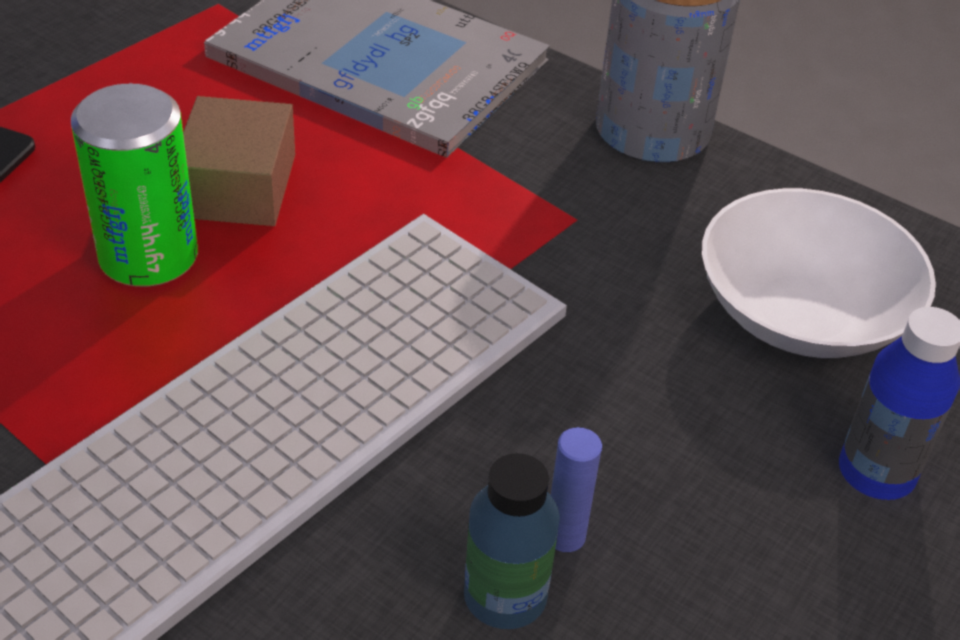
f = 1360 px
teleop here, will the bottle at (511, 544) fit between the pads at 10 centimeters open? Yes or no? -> yes
